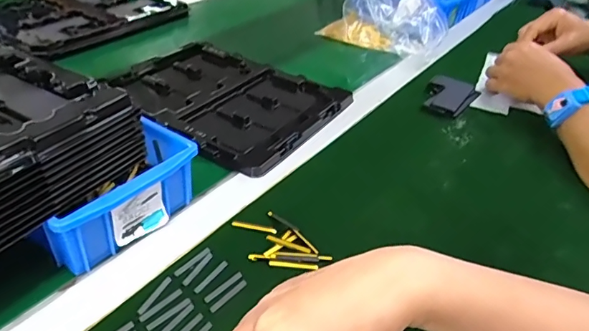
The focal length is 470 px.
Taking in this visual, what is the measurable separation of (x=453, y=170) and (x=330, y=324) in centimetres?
31.6

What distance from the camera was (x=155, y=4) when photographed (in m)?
0.81

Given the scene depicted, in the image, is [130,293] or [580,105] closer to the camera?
[130,293]

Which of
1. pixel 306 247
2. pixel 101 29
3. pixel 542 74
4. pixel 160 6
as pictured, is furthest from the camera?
pixel 160 6

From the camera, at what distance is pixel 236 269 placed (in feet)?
1.22

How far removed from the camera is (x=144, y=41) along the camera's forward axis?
0.72 m

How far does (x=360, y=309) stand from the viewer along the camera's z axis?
24.5 cm

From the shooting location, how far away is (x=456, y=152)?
532 mm

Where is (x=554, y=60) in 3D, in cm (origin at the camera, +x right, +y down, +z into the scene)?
(32.0, -12.9, 57.6)

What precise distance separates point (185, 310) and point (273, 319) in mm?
108

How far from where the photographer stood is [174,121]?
525 millimetres

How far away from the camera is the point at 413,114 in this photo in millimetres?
573

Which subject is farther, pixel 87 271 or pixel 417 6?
pixel 417 6

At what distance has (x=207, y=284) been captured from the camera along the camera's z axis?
0.36 m

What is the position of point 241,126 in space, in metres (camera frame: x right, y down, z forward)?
(-0.062, -0.046, 0.553)

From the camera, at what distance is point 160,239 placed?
1.266 feet

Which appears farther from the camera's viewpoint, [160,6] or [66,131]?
[160,6]

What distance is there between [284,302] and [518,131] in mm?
445

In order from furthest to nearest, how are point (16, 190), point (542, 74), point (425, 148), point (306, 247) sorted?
1. point (542, 74)
2. point (425, 148)
3. point (306, 247)
4. point (16, 190)

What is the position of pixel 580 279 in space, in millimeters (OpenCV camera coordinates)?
(247, 98, 403)

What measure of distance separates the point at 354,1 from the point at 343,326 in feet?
2.40

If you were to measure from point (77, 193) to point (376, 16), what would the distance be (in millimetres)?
584

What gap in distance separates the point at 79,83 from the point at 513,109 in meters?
0.54
